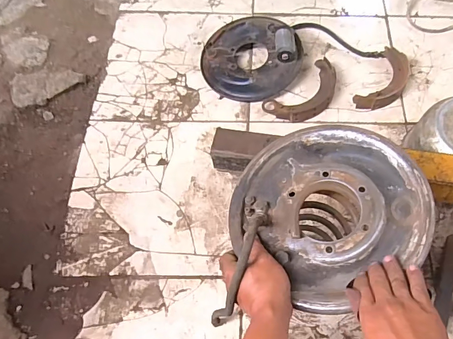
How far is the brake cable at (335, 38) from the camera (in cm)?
106.5
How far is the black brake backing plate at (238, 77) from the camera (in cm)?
98.0
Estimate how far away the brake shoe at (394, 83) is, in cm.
98.7
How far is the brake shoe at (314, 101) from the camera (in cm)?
96.1
